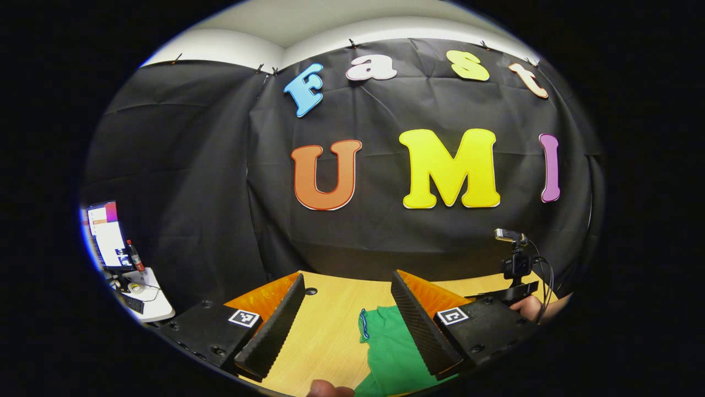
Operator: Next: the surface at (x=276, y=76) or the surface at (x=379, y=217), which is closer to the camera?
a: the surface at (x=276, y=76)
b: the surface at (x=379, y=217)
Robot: b: the surface at (x=379, y=217)
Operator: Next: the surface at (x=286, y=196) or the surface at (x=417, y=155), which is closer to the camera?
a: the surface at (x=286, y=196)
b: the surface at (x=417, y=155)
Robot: b: the surface at (x=417, y=155)
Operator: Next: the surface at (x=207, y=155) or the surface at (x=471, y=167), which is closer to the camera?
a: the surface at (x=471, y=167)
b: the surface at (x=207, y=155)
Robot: a: the surface at (x=471, y=167)
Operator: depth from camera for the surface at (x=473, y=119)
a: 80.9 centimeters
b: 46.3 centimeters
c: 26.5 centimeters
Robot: b: 46.3 centimeters
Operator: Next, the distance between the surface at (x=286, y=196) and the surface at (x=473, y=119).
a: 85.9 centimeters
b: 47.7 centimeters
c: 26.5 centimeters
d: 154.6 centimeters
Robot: a: 85.9 centimeters
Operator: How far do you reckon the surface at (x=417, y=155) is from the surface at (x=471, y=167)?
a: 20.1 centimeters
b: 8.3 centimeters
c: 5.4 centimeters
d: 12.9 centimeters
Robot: a: 20.1 centimeters
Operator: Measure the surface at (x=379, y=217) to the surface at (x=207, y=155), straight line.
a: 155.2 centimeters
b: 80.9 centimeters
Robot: b: 80.9 centimeters
